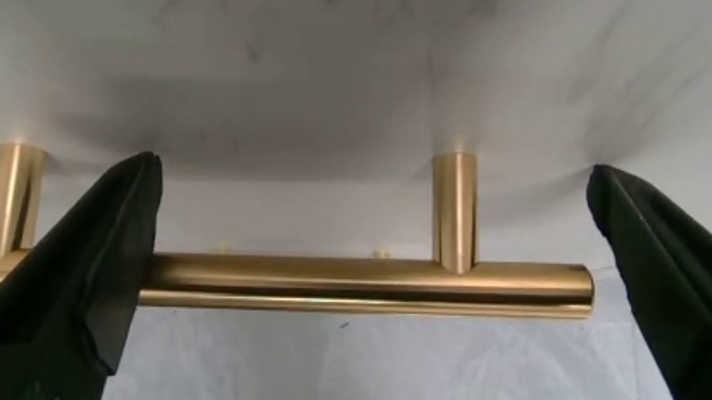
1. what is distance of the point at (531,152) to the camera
Maybe 13.2cm.
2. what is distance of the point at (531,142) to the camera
Depth: 12.6cm.
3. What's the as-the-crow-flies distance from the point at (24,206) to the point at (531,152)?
I get 12.0cm.
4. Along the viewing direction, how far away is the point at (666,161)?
Looks like 13.7cm.
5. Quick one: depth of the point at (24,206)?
Depth: 13.0cm.
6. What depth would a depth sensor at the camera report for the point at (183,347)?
I'd say 43.3cm.
